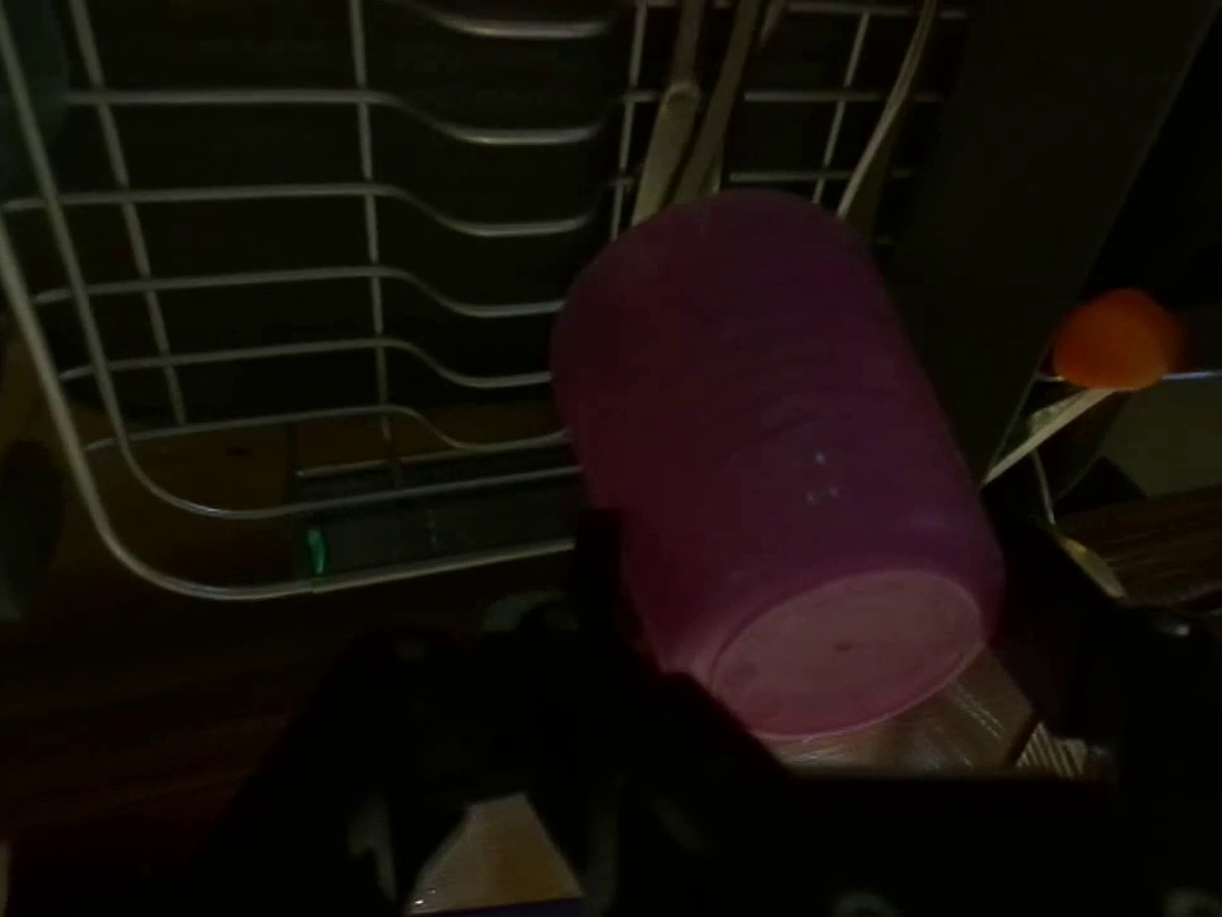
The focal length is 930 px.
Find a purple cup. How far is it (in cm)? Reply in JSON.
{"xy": [746, 399], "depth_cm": 15.2}
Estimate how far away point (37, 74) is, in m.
0.240
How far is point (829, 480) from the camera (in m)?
0.143
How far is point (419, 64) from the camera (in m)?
0.285
